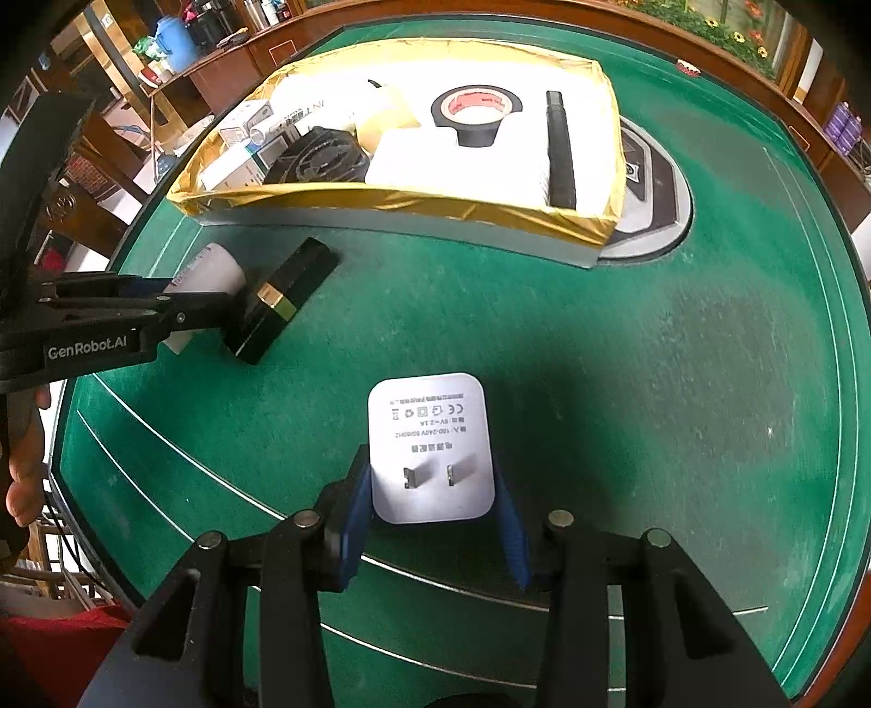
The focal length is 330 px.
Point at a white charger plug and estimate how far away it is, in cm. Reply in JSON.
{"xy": [430, 461], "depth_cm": 10.5}
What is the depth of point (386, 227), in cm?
16.1
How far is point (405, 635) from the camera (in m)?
0.111
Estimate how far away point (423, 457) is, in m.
0.106
